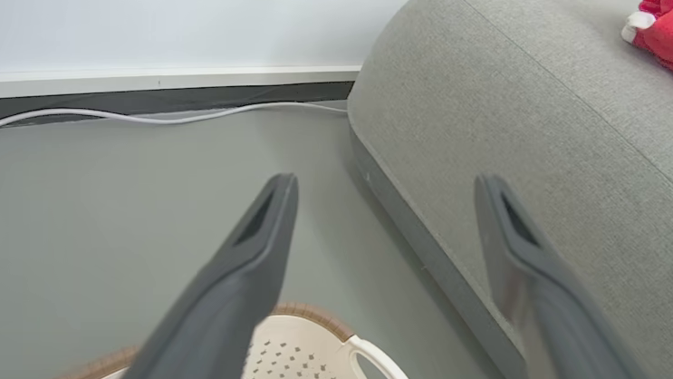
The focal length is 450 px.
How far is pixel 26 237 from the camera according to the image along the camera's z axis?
411 mm

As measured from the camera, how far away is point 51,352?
1.194ft

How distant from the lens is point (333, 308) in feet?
1.552

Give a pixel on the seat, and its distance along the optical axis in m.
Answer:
(605, 215), 0.316 m

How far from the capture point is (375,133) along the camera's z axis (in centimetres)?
49.0

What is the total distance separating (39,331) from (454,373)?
1.248 ft

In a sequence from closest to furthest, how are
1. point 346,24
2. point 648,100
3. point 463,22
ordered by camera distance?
1. point 648,100
2. point 463,22
3. point 346,24

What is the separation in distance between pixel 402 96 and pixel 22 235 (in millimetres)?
374

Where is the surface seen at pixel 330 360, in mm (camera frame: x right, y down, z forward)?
(-4, 125, 333)

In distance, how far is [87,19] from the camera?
44.3 cm

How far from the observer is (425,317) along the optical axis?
0.500 metres

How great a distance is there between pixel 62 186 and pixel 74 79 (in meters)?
0.114

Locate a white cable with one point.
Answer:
(59, 112)

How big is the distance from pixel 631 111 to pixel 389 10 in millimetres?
393

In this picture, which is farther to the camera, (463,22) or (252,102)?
(252,102)

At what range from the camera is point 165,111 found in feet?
1.857

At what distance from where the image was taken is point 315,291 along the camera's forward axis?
0.480m

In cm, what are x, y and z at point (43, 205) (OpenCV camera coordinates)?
(-27.6, 1.5, 43.6)

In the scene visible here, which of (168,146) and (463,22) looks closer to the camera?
(463,22)
